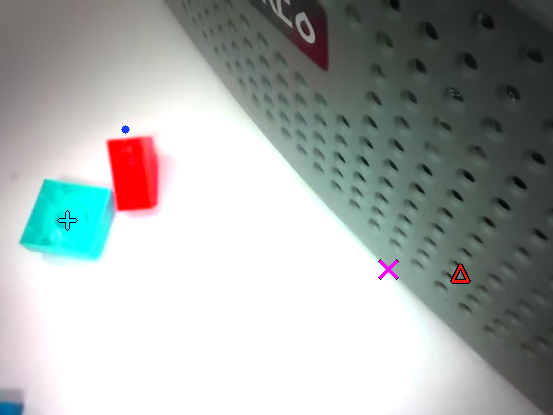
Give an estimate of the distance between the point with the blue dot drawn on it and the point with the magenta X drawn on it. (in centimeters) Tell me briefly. Close to 14.3 cm.
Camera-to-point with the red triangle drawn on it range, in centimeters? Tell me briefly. I'd estimate 15.8 cm.
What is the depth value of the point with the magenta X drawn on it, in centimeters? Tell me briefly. The depth is 21.8 cm.
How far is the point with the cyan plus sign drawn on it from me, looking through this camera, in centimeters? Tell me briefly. 22.6 cm or so.
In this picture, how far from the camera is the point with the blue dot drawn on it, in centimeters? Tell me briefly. Around 25.8 cm.
